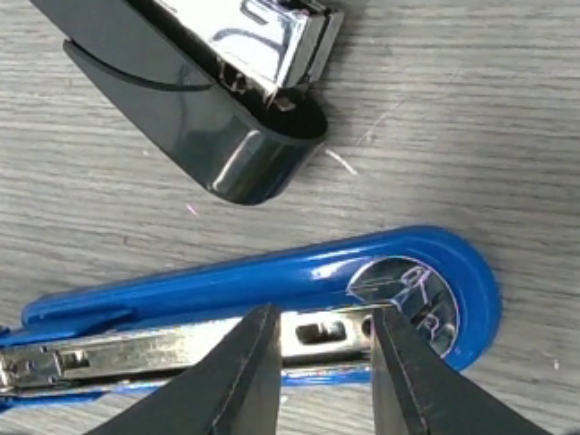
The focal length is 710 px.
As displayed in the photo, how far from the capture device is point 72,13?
173 millimetres

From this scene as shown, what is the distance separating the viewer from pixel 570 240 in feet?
0.50

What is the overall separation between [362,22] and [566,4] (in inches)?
1.81

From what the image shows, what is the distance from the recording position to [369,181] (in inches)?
6.77

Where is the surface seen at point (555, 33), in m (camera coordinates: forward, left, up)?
(0.145, -0.056, 0.039)

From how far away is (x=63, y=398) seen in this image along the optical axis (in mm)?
202

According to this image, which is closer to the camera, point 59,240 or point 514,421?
point 514,421

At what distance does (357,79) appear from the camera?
0.17 m

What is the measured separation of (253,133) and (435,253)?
1.95 inches

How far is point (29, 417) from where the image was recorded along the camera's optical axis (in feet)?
0.85

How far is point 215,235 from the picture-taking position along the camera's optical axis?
0.20m

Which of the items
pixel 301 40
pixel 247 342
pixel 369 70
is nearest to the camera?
pixel 247 342

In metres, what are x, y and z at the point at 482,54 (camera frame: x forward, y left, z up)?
(0.153, -0.042, 0.036)

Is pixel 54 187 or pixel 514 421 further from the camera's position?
pixel 54 187

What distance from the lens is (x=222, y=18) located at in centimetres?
15.5

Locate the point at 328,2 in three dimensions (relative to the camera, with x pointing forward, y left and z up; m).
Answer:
(0.168, -0.009, 0.051)

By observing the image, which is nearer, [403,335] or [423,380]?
[423,380]

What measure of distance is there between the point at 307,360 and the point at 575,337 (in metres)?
0.06

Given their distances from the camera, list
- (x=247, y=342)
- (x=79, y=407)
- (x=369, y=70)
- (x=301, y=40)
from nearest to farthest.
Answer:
1. (x=247, y=342)
2. (x=301, y=40)
3. (x=369, y=70)
4. (x=79, y=407)

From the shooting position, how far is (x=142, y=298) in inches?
7.94

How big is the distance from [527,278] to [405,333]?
0.05 m

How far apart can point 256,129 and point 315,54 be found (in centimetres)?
2.1

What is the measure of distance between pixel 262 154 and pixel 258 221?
0.127ft
